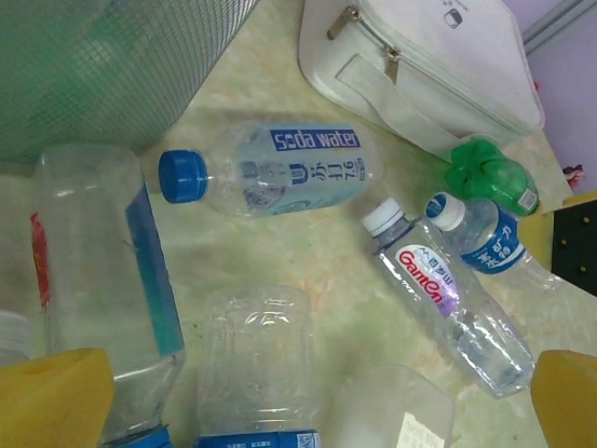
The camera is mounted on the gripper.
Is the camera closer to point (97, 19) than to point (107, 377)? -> no
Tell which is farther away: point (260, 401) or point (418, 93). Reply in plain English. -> Seen from the camera, of point (260, 401) and point (418, 93) the further one is point (418, 93).
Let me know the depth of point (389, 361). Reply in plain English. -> Looking through the camera, point (389, 361) is about 12.8 inches away.
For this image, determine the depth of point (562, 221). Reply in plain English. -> From the lens, point (562, 221) is about 9.1 inches away.
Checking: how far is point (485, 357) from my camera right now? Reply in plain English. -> Point (485, 357) sits 13.0 inches from the camera.
